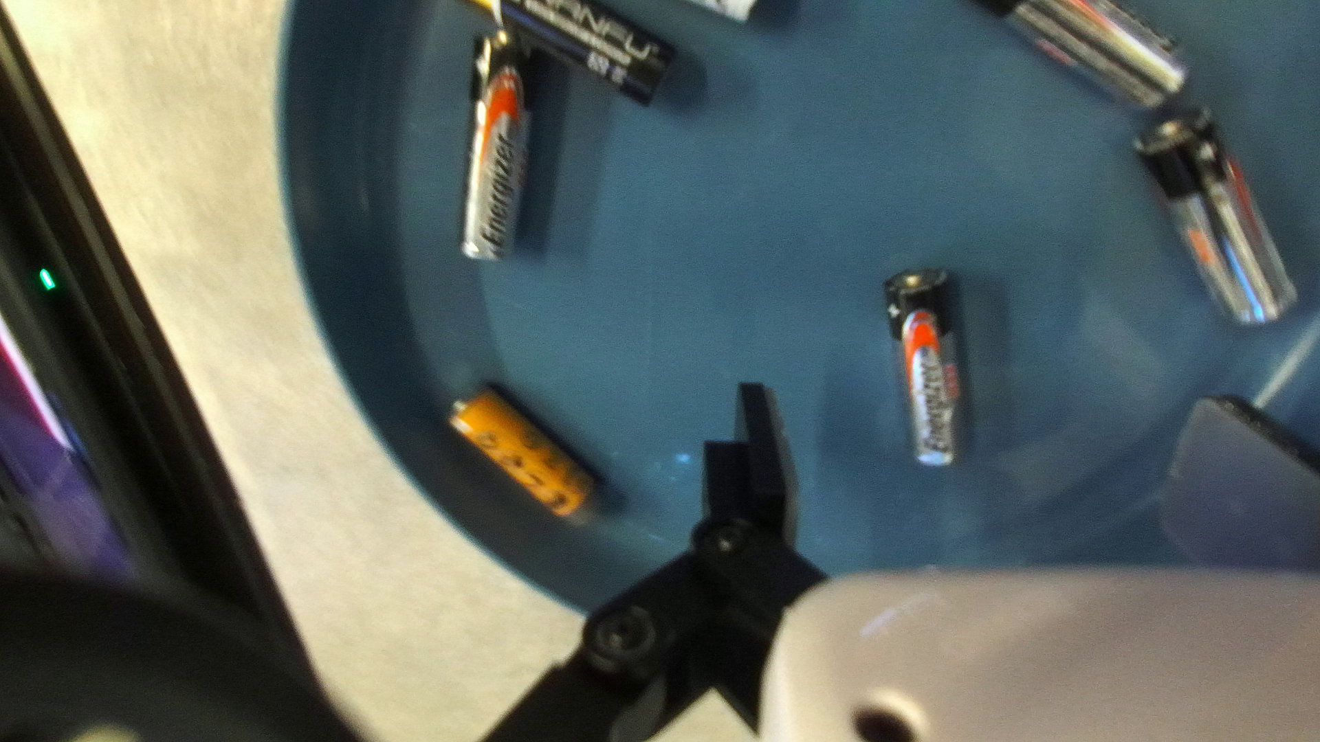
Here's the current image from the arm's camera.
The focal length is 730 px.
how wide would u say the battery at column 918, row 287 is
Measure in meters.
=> 0.013 meters
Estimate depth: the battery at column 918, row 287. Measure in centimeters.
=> 17.0 centimeters
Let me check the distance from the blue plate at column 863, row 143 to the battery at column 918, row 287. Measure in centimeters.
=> 3.6 centimeters
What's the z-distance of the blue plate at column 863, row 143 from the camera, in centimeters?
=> 16.6 centimeters
